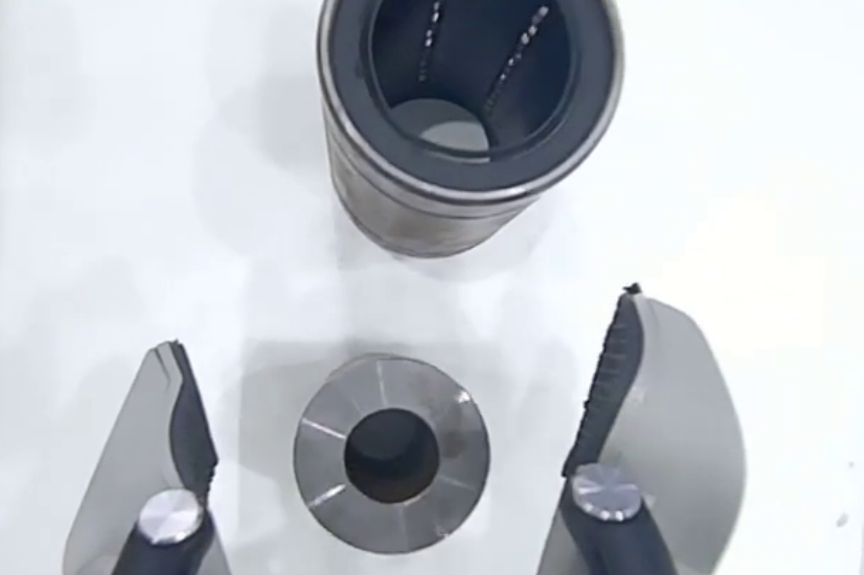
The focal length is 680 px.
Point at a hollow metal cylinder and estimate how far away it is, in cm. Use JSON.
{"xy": [470, 50], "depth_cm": 14.6}
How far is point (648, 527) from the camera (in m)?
0.09
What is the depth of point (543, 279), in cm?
18.4
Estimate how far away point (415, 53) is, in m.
0.15
